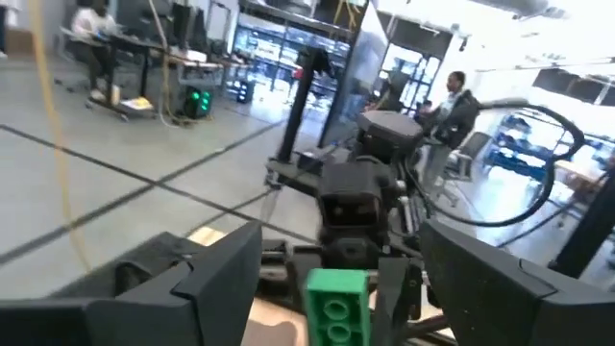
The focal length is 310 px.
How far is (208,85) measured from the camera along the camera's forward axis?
15.889ft

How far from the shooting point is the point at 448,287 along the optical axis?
8.7 centimetres

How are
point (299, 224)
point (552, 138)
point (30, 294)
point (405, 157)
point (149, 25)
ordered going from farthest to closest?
point (552, 138) > point (149, 25) > point (299, 224) > point (30, 294) > point (405, 157)

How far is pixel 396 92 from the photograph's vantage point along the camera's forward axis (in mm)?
3397

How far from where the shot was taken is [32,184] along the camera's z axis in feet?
7.05

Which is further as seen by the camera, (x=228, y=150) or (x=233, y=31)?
(x=233, y=31)

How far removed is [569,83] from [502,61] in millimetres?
901

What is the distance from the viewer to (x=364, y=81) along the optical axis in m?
1.16

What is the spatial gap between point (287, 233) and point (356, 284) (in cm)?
246.4

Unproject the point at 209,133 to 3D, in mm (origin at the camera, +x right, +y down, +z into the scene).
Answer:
(-1367, -587, 4245)

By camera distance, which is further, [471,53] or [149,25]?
[471,53]

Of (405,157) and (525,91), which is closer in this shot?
(405,157)

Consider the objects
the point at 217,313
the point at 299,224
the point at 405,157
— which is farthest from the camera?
the point at 299,224

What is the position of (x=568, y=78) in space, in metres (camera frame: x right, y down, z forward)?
(3.572, -1.351, 4.249)

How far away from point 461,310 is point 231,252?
0.06 metres

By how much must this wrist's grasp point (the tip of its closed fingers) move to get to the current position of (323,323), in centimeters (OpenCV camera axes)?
(-0.2, 7.0, 7.7)

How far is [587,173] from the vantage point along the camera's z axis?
4034mm

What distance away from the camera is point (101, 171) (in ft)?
8.44

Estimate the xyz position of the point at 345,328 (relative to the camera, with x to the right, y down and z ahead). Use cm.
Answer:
(2.1, 8.9, 18.1)

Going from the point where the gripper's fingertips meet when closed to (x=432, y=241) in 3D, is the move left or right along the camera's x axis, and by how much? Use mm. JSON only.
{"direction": "right", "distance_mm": 28}

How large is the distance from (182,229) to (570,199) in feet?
16.24

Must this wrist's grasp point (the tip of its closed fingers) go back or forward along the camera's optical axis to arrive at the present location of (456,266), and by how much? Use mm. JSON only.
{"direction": "back", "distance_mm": 27}

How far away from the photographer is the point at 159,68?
4.16 meters

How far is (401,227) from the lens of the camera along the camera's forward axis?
1034 millimetres

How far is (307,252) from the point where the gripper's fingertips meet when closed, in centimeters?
16.3

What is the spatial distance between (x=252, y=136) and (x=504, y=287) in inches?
187.34

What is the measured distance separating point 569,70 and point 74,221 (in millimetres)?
5809
